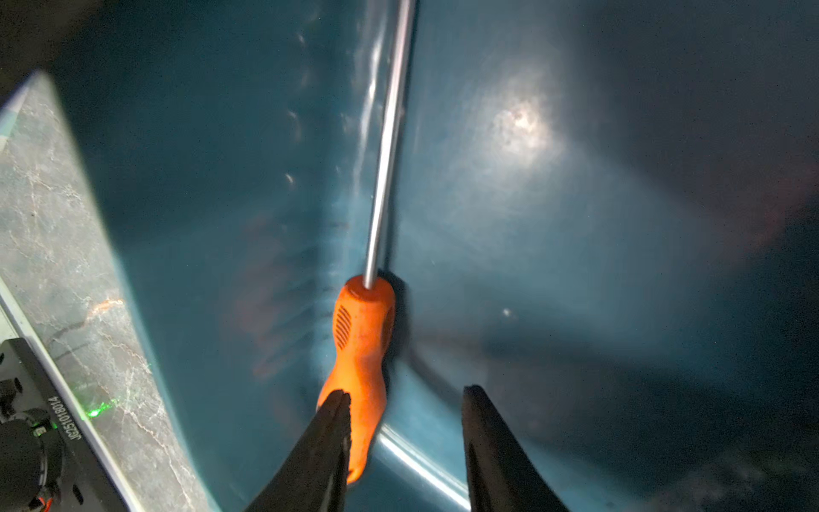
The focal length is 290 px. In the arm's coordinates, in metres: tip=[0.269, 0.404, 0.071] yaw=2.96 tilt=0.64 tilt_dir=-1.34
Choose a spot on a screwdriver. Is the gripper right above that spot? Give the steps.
Screwdriver: pixel (361, 354)
Going straight down, the gripper lands at: (420, 390)
Offset right in the picture ≈ -0.018 m
Offset up in the picture ≈ 0.015 m
Picture right, in the arm's axes = (cos(yaw), sin(yaw)) = (cos(2.96), sin(2.96)) = (-0.984, 0.181)
Picture up, in the arm's axes = (-sin(yaw), cos(yaw)) = (-0.181, -0.984)
Move = offset right × picture right + offset up × picture up = -0.018 × (-0.984, 0.181) + 0.015 × (-0.181, -0.984) = (0.015, -0.018) m
Target = tip + move = (0.269, 0.404) + (0.015, -0.018) = (0.284, 0.386) m
Distance to move = √(0.015² + (-0.018)²) = 0.023 m
Lined up (within 0.02 m)? 0.023 ≥ 0.02, so no
